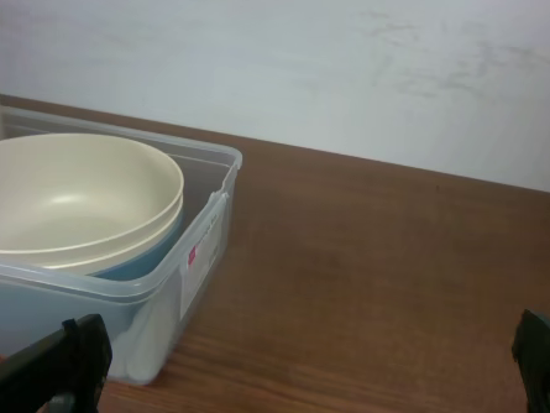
Prompt: How far in front of the end effector tip, along its axis, is the bowl at (47, 197) in centimetres?
Response: 24.2

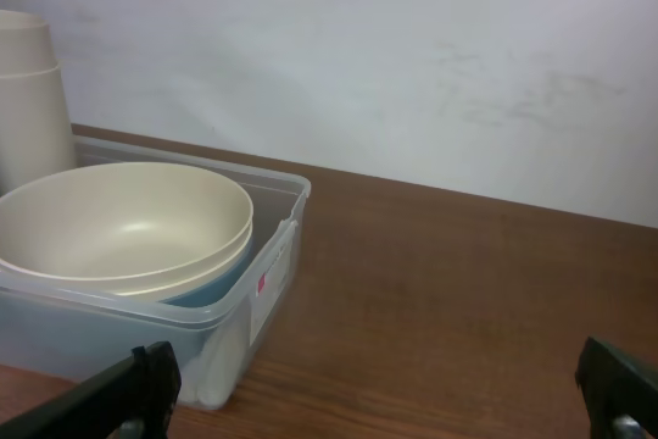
Prompt: How far in front of the end effector tip, along its axis, is the container at (269, 264) in centimetres?
Response: 15.7

